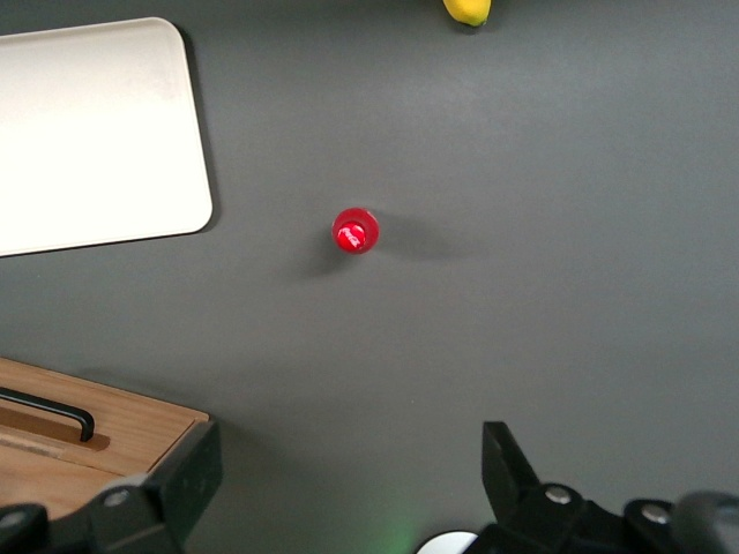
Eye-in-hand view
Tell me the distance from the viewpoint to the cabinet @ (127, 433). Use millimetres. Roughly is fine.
556
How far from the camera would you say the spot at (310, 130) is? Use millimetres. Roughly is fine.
581
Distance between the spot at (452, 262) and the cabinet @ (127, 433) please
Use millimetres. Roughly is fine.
474
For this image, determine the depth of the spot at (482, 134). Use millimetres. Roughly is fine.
584
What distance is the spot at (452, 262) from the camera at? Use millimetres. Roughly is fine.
612
